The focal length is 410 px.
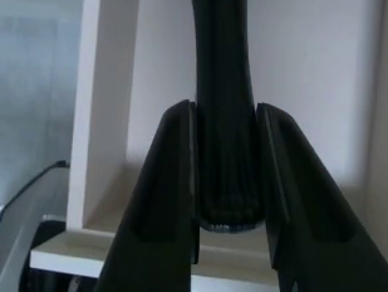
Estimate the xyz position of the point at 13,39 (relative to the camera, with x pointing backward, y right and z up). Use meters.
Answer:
(-1.005, -0.448, 0.264)

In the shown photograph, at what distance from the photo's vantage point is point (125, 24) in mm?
509

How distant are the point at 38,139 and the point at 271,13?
0.706 meters

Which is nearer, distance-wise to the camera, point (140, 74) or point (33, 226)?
point (140, 74)

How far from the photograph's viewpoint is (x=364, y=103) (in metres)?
0.519

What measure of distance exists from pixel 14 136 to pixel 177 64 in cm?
63.5

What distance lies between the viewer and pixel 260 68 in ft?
1.764

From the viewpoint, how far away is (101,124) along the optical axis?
46.6cm

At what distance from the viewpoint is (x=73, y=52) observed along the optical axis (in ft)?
3.225

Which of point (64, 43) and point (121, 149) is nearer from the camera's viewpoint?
point (121, 149)

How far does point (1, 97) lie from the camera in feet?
3.356

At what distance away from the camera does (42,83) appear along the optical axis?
1.005 m

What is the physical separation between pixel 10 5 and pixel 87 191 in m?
0.500

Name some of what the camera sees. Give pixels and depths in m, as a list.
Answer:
- drawer [111,91]: 0.486 m

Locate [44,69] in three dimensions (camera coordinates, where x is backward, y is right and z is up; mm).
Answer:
(-1001, -367, 188)

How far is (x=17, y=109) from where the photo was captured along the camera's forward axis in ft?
3.344

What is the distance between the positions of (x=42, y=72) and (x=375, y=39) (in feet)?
2.559

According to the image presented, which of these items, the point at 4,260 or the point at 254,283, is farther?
the point at 4,260
